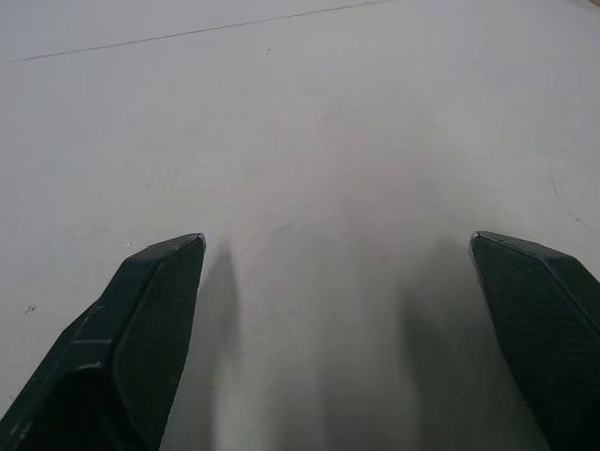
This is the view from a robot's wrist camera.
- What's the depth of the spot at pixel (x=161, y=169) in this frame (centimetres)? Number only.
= 14.7
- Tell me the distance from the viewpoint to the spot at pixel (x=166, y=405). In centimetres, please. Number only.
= 7.3
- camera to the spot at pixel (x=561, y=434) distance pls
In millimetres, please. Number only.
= 64
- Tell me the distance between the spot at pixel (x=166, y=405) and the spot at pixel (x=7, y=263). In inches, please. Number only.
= 3.4
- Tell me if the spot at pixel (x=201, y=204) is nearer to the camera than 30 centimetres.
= Yes
